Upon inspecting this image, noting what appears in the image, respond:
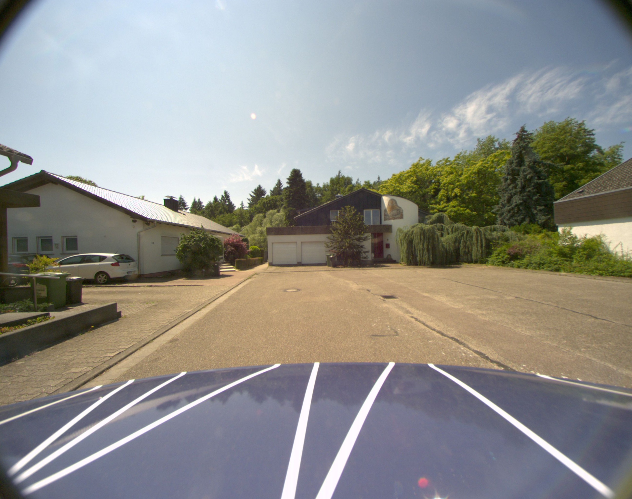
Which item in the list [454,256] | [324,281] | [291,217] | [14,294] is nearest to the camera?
[14,294]

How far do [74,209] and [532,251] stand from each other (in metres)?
28.1

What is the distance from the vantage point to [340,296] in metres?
8.05

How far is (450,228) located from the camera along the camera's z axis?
62.9ft

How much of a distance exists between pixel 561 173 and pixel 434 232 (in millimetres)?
37723

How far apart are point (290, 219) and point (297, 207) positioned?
11.7 feet

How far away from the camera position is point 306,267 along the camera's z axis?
1906 centimetres

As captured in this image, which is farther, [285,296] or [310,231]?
[310,231]

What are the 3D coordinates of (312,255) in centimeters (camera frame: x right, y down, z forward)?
(-43, 35, 2083)

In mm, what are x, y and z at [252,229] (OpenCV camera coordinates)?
(-19226, -6785, 66319)

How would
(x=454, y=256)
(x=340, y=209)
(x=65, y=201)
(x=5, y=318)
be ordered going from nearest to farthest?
(x=5, y=318) → (x=65, y=201) → (x=454, y=256) → (x=340, y=209)

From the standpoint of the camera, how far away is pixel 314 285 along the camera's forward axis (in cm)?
1067

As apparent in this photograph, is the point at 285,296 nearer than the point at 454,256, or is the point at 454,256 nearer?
the point at 285,296

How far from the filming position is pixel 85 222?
1338cm

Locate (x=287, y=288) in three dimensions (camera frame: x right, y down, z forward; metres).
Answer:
(-1.33, 1.64, 9.87)

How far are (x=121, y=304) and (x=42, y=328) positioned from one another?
13.0ft

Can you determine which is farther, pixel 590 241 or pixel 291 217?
pixel 291 217

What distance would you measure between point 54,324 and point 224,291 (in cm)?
540

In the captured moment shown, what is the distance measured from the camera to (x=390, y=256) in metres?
21.0

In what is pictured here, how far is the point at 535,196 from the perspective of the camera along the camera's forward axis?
2706cm

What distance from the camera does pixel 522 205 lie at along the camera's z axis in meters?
27.6

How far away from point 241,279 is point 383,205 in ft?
49.9

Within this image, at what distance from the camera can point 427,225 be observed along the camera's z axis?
1988 cm
